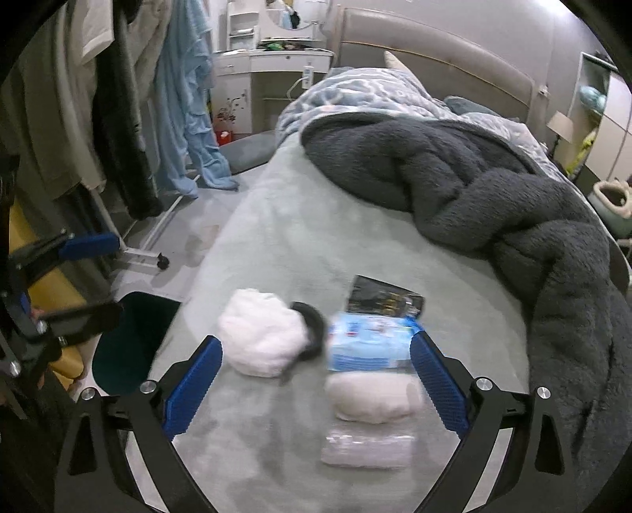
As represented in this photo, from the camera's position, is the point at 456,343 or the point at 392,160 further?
the point at 392,160

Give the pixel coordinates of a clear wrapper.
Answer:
(367, 446)

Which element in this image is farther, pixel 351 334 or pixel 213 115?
pixel 213 115

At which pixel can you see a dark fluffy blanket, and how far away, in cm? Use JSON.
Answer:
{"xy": [494, 190], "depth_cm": 22.7}

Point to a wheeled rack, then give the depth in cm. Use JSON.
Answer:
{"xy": [146, 253], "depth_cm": 74.1}

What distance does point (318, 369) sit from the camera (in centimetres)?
18.9

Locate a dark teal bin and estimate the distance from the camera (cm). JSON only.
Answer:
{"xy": [130, 339], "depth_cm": 40.6}

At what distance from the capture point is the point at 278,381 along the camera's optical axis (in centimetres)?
18.1

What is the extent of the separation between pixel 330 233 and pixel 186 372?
24.7 centimetres

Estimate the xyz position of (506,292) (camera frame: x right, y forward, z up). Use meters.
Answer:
(0.266, 0.258, -0.038)

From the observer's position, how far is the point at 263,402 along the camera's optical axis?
167 millimetres

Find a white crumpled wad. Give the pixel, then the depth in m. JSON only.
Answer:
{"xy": [263, 339], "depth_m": 0.171}

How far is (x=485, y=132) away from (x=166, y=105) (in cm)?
106.3

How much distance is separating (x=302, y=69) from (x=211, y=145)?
69.7 centimetres

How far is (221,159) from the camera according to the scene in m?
1.15

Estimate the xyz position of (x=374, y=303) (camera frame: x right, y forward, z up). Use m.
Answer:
(0.054, 0.215, -0.035)

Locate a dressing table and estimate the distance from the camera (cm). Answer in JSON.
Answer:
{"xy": [273, 67], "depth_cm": 106.7}

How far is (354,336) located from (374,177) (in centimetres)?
24.3

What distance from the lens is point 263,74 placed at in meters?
1.22

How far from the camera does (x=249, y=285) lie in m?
0.25

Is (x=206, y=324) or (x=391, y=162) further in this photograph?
(x=391, y=162)

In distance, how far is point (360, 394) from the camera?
13.4cm

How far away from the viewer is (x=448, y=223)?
279mm
